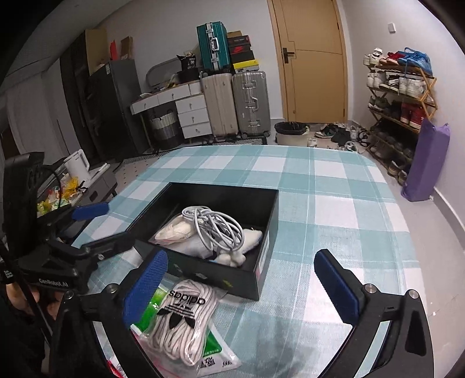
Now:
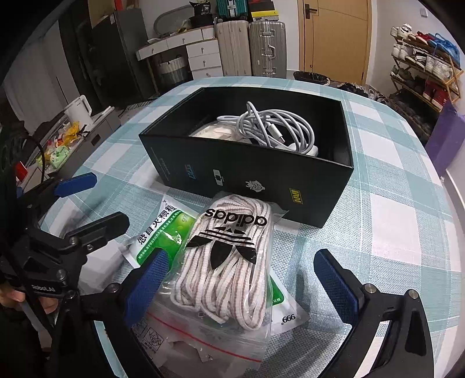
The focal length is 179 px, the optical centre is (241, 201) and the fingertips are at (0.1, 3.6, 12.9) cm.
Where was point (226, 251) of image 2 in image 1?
[178, 319]
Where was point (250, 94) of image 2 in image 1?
[205, 190]
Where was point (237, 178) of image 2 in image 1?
[189, 270]
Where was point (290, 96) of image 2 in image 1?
[234, 192]
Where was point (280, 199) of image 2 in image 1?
[220, 284]
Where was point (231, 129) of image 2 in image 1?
[191, 223]
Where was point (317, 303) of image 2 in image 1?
[248, 355]
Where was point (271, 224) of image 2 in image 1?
[214, 301]
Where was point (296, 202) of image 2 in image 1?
[229, 286]
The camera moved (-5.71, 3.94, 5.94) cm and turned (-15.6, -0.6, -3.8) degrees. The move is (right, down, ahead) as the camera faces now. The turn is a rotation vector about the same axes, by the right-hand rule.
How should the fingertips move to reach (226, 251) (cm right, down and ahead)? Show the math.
In image 1: (178, 319)
Lens distortion: too large to triangulate
Depth by eye ≈ 10.7 cm
Right of the camera = (x - centre x) · depth / focal length = (226 - 241) · 10.7 / 179 = -0.9 cm
Down from the camera = (y - centre y) · depth / focal length = (251 - 201) · 10.7 / 179 = 3.0 cm
Offset = (right, down, depth) - fingertips = (-0.9, 3.0, 10.7) - (0.1, 3.6, 12.9) = (-1.0, -0.6, -2.2) cm
Between the fingers? maybe
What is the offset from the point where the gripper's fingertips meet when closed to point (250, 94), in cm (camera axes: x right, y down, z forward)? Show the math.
In image 1: (205, 190)
Lens distortion: too large to triangulate
Depth by eye ≈ 18.7 cm
Right of the camera ≈ 1.2 cm
Down from the camera ≈ -12.8 cm
Offset = (right, down, depth) - fingertips = (1.2, -12.8, 18.7) - (0.1, 3.6, 12.9) = (1.1, -16.4, 5.8) cm
Between the fingers? no
